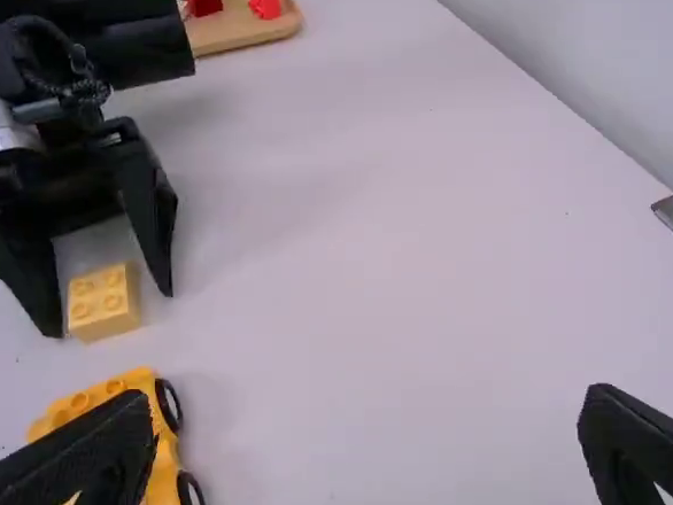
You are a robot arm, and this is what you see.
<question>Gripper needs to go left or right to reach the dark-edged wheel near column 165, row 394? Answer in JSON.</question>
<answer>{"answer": "left"}</answer>
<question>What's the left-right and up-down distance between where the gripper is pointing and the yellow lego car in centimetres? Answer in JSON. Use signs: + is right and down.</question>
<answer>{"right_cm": -7.9, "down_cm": 9.9}</answer>
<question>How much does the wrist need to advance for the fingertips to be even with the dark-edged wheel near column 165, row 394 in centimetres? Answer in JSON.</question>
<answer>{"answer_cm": 9.4}</answer>
